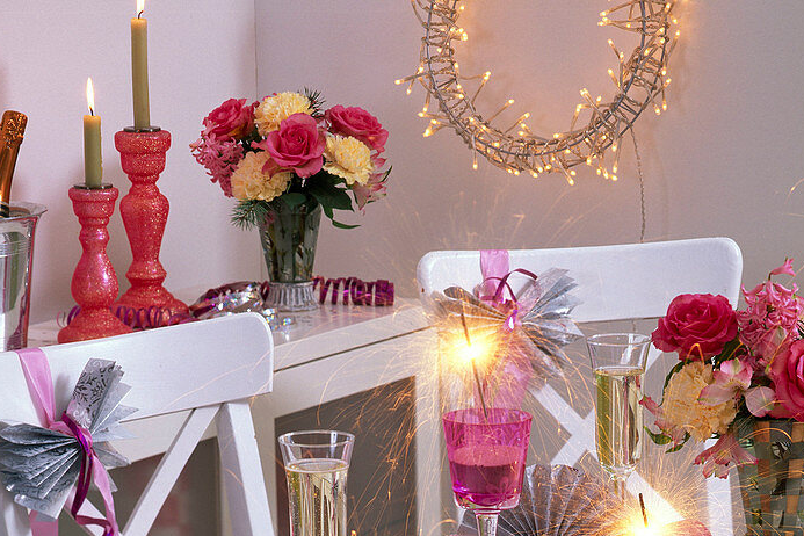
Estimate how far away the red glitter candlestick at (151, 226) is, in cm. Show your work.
Edge pixels: (150, 129), (153, 326)
Actual size ≈ 24.9 cm
Apparent size = √((153 - 150)² + (326 - 129)²) = 197 px
Focal length ≈ 3500 px
Depth = focal length · actual size / apparent size = 3500 · 24.9 / 197 = 442.4 cm
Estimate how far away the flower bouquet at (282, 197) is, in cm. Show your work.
Edge pixels: (291, 91), (291, 310)
Actual size ≈ 27.3 cm
Apparent size = 310 - 91 = 219 px
Depth = focal length · actual size / apparent size = 3500 · 27.3 / 219 = 436.3 cm
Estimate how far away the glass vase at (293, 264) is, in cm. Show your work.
Edge pixels: (282, 202), (277, 311)
Actual size ≈ 14.2 cm
Apparent size = √((282 - 277)² + (311 - 202)²) = 109 px
Depth = focal length · actual size / apparent size = 3500 · 14.2 / 109 = 456.0 cm
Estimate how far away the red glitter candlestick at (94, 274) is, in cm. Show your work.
Edge pixels: (80, 186), (94, 339)
Actual size ≈ 18.5 cm
Apparent size = √((94 - 80)² + (339 - 186)²) = 154 px
Depth = focal length · actual size / apparent size = 3500 · 18.5 / 154 = 420.5 cm
